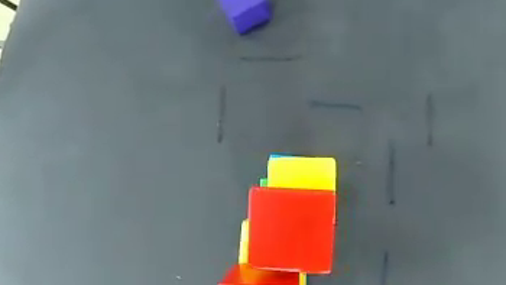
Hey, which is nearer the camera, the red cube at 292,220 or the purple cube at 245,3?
red cube
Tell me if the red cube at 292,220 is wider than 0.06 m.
No.
